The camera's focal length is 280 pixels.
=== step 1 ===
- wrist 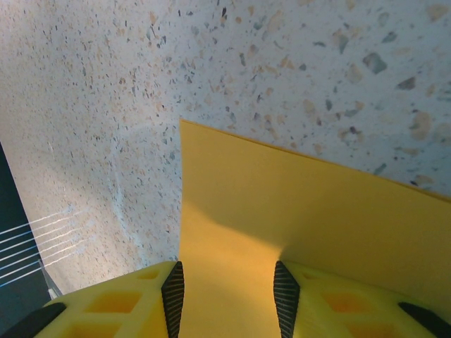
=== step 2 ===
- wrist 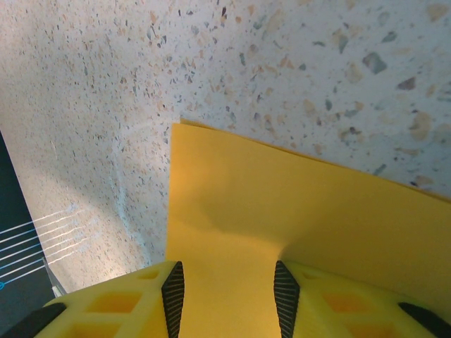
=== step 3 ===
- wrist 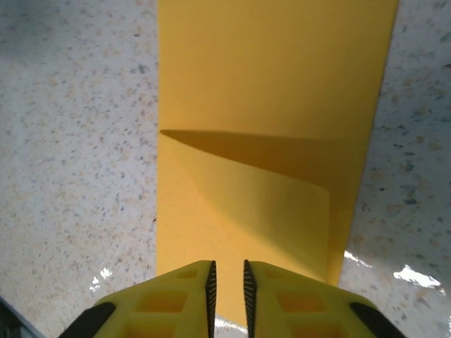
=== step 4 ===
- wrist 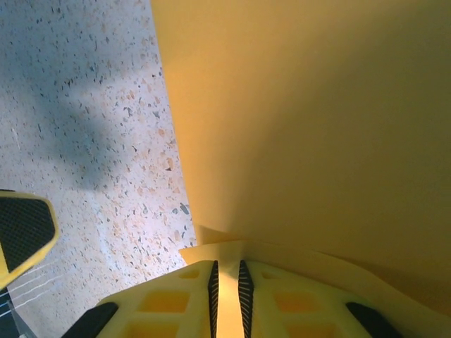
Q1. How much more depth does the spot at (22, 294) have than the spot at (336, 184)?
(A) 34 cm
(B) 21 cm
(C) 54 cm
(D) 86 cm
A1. (A)

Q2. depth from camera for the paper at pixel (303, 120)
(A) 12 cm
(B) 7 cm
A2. (B)

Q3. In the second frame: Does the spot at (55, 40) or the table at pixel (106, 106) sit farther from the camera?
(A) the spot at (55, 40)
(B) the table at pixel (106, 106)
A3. (A)

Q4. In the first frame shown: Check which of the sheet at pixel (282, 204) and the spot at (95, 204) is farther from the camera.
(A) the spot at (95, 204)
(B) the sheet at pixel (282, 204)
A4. (A)

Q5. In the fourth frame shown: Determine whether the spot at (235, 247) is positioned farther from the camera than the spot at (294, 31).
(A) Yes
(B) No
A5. (A)

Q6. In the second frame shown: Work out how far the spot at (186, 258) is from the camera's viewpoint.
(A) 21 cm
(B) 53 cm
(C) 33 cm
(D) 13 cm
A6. (D)

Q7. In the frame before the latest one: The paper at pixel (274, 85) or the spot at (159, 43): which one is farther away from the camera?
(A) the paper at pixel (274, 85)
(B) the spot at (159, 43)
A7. (B)

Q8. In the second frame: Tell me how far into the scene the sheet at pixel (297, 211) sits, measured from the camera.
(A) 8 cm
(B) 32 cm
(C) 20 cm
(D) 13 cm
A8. (A)

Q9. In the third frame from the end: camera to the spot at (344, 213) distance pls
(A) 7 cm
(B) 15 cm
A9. (A)

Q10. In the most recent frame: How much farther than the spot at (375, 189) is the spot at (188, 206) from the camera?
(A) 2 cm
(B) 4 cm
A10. (B)

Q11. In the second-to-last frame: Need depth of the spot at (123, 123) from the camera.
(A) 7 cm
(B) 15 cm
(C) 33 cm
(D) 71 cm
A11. (B)

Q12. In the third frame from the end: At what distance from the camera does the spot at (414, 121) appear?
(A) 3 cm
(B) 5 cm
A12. (B)

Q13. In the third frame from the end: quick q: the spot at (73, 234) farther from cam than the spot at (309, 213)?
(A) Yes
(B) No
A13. (A)

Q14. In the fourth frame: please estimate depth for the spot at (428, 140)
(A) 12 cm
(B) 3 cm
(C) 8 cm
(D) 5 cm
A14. (D)

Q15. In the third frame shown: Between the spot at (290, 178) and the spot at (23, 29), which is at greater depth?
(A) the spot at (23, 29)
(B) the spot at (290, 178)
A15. (A)

